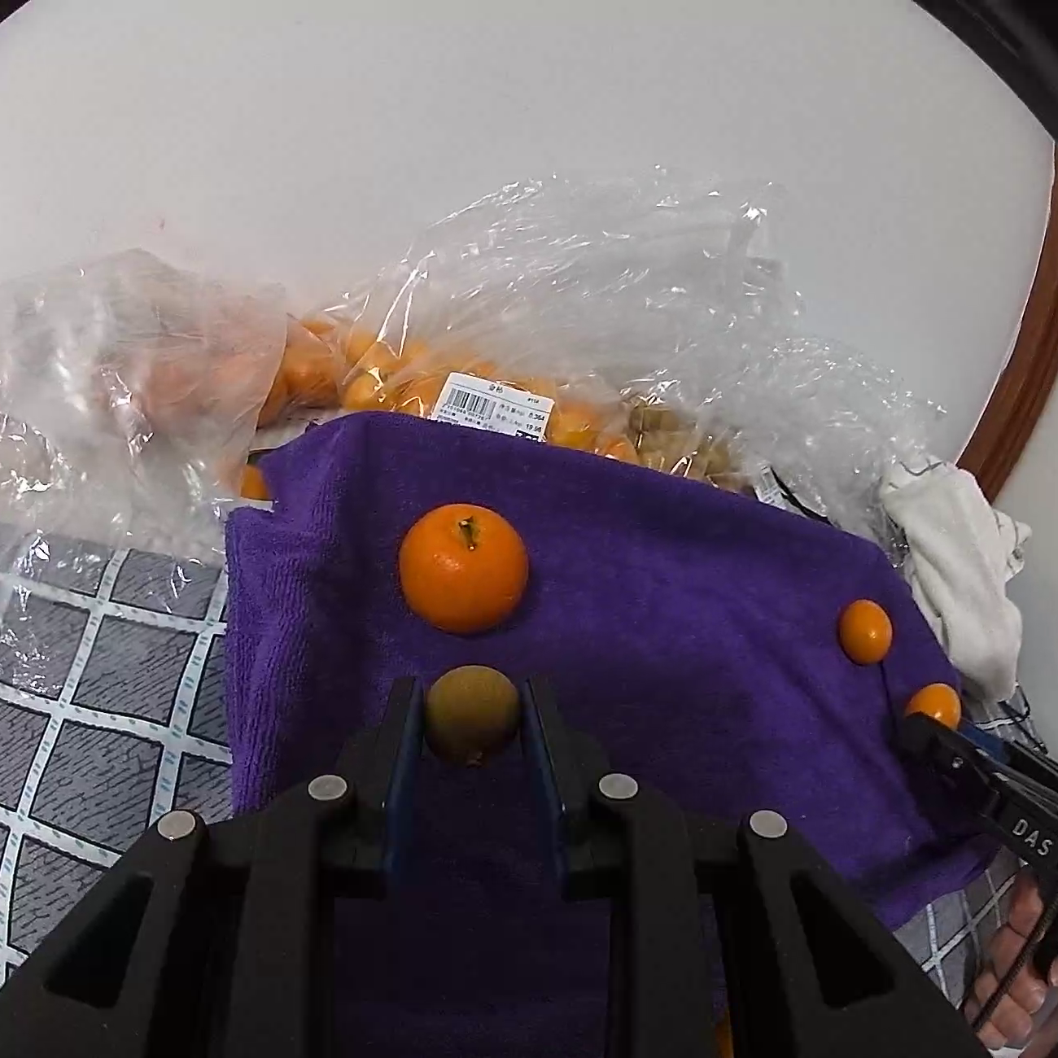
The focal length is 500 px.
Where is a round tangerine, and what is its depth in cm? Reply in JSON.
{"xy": [864, 622], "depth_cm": 20.2}
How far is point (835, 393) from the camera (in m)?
0.294
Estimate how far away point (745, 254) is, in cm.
27.4
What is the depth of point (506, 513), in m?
0.206
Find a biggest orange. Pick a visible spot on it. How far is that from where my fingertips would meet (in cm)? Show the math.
Where the fingertips would meet: pixel (469, 695), depth ~ 13.1 cm
Biggest orange: pixel (461, 560), depth ~ 15.0 cm
Ahead = object depth - fingertip depth = 15.0 - 13.1 = 1.9 cm
Right of the fingertips ~ -0.2 cm
Down from the fingertips ~ -3.6 cm
Distance = sqrt(ahead**2 + right**2 + down**2) = sqrt(1.9**2 + (-0.2)**2 + (-3.6)**2) = 4.1 cm
